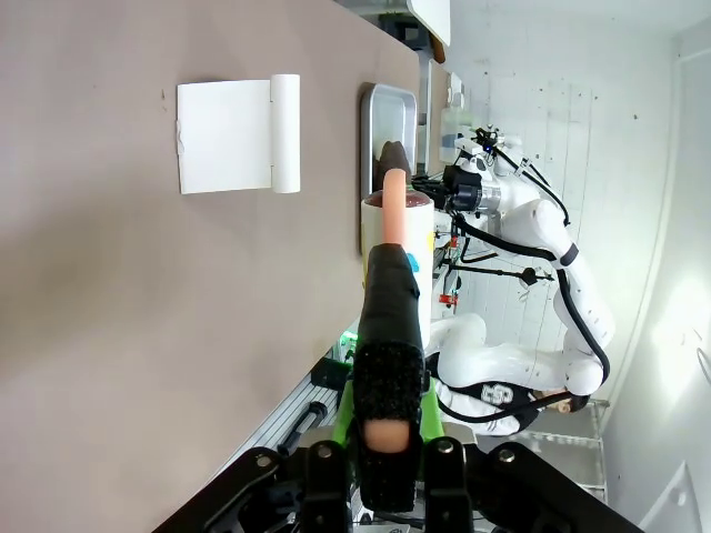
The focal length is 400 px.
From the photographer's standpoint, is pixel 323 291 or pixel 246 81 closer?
pixel 246 81

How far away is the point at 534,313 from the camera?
4021mm

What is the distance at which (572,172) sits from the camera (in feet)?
11.099

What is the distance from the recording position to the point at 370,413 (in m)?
0.107

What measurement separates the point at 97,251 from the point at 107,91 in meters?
0.125

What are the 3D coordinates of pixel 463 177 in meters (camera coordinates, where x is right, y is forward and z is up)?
(0.195, 0.743, 0.217)

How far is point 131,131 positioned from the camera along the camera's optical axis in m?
0.272

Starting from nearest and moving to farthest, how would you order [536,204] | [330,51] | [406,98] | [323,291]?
[330,51] → [323,291] → [536,204] → [406,98]

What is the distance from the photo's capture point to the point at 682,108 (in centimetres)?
264.0

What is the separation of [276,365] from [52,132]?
16.70 inches

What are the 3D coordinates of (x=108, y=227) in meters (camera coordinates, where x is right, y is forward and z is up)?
(-0.202, 0.271, 0.049)

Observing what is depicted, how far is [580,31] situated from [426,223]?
4.121 metres

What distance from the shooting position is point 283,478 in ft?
0.308

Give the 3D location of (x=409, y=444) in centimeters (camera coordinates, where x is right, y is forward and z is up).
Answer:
(1.3, 10.8, -4.5)

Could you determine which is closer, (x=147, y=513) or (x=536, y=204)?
(x=147, y=513)

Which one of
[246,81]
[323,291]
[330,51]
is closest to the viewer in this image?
[246,81]

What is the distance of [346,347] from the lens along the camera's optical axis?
110.1 cm

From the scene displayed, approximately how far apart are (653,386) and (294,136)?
11.839 ft

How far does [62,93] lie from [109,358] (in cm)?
21.3

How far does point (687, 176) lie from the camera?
2617mm

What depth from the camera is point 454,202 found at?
30.00 inches

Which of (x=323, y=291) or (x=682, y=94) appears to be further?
(x=682, y=94)

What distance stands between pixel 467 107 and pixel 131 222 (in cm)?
387.6
